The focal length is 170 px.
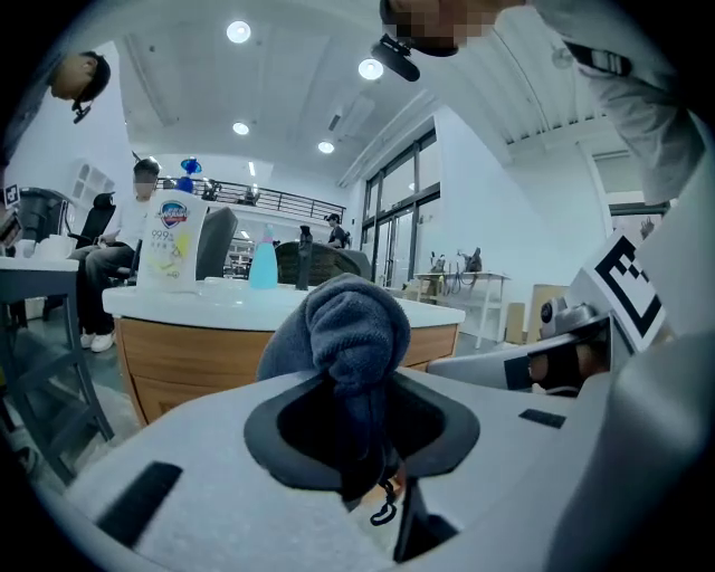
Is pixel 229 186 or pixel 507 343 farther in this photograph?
pixel 229 186

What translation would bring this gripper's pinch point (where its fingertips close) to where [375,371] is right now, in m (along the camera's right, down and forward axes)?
(0.001, -0.009, -0.030)

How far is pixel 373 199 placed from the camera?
5.24 meters

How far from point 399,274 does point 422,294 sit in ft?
5.16

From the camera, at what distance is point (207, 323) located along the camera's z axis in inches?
5.86

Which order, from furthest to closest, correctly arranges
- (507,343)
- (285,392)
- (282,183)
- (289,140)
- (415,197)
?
1. (282,183)
2. (289,140)
3. (415,197)
4. (507,343)
5. (285,392)

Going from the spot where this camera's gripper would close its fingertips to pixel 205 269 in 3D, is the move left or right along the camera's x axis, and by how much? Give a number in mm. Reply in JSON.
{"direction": "left", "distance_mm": 737}

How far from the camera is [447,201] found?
2.59 metres

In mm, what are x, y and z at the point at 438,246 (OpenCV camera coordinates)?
(1427, -659, 2784)

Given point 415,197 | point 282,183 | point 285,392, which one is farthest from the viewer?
point 282,183

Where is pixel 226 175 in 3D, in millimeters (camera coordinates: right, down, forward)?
(-4143, -3402, 3984)

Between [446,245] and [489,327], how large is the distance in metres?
1.49

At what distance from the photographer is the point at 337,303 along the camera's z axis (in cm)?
9.0

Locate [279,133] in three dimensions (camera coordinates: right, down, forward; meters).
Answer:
(-2.263, -4.375, 3.684)

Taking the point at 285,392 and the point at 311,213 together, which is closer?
the point at 285,392

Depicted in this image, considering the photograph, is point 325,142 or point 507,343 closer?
point 507,343

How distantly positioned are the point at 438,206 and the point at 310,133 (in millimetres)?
4143

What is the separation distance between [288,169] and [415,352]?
256.84 inches

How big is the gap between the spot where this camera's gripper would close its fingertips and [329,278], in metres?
0.74

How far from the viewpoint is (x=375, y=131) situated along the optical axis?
3.73m

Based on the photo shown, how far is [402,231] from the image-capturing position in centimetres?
401.3

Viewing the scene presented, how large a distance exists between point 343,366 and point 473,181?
322.8cm

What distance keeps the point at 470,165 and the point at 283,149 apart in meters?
5.37

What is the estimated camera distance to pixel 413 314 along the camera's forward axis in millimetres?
279

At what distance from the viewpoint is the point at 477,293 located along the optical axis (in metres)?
1.78

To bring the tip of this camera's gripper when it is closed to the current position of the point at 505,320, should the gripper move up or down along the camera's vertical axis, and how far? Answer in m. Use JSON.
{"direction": "down", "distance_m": 0.405}

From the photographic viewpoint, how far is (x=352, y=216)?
5.73 metres
